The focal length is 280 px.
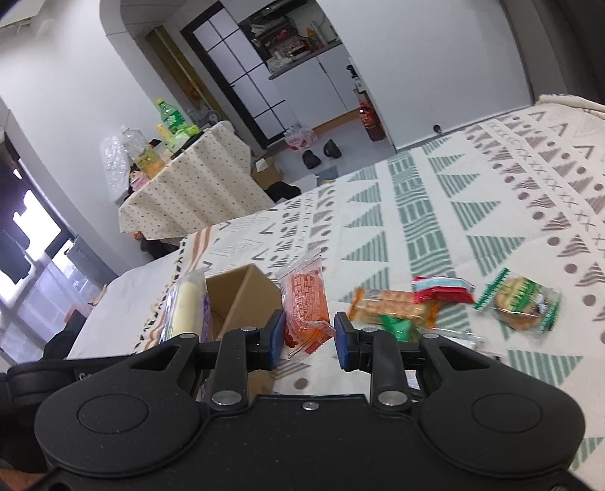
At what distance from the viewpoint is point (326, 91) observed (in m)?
2.385

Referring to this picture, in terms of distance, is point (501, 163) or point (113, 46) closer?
point (501, 163)

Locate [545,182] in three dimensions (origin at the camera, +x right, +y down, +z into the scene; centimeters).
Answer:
(34.2, -9.5, 29.7)

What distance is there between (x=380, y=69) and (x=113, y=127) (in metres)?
1.742

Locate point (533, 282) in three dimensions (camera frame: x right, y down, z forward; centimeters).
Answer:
(21.8, 3.4, 21.2)

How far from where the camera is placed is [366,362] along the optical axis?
0.301 feet

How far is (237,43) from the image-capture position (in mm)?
2497

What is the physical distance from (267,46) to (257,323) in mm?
3153

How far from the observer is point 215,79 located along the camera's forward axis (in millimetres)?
2807

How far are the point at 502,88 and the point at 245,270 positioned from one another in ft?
5.365

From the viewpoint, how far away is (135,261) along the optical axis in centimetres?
156.4

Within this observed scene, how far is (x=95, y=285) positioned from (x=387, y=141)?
2.674 metres

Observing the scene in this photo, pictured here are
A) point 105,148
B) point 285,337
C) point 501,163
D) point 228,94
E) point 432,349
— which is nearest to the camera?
point 432,349

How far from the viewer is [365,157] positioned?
1770 mm

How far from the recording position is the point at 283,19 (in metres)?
2.217

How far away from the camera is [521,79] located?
1.023 meters

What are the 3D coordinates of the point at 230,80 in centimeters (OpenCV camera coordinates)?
(-95.5, -199.2, 281.9)

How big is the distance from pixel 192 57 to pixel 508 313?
12.264 ft

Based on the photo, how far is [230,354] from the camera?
0.251 ft

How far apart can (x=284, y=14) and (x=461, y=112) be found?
2226 millimetres

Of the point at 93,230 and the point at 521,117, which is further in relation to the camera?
the point at 93,230

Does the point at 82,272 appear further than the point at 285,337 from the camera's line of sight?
Yes

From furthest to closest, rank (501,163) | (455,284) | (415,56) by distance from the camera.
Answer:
(415,56) → (501,163) → (455,284)
